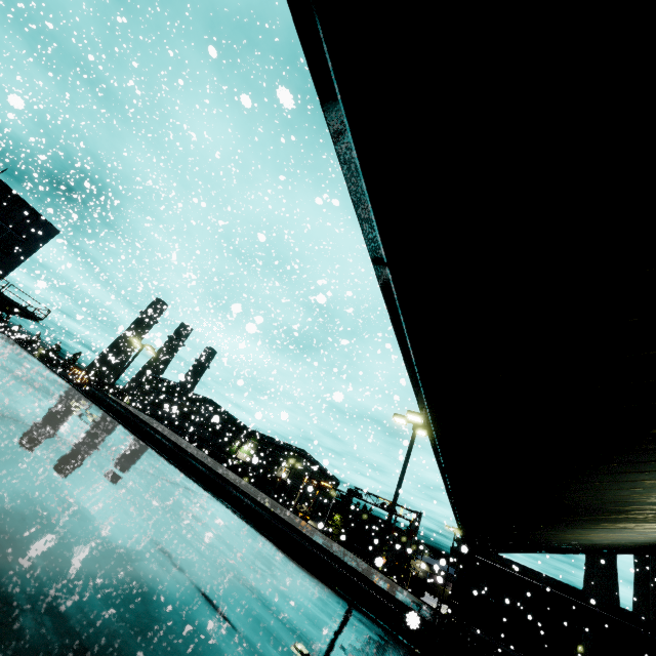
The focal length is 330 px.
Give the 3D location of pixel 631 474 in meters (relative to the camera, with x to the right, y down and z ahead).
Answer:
(4.38, 2.11, 4.73)

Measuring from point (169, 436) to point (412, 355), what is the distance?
7541 mm

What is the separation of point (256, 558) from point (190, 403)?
74935 millimetres

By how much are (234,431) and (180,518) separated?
3119 inches

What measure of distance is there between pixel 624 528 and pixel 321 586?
9287 mm

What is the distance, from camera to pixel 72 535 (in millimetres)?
1071

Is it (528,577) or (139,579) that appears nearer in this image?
(139,579)

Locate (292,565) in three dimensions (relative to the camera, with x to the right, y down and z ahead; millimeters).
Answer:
(-275, 1845, 2551)

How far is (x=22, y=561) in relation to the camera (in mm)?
819

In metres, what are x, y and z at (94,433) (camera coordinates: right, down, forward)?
(-2.06, 0.93, 2.89)

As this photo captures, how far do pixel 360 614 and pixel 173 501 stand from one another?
60.8 inches

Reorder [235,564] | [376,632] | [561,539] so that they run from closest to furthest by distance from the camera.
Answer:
[235,564], [376,632], [561,539]

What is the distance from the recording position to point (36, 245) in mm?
28000

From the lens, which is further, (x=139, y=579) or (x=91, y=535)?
(x=91, y=535)

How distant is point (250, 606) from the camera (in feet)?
4.49

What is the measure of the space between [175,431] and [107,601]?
72462 millimetres

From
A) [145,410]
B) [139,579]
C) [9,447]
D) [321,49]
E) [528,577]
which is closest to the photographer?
[139,579]

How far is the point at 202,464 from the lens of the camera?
648cm

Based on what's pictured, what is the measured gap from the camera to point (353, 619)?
2098mm

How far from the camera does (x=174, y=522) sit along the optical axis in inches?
72.3

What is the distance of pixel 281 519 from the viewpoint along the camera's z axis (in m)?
5.33

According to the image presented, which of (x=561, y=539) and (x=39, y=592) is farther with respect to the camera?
(x=561, y=539)

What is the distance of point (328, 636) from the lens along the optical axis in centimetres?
157
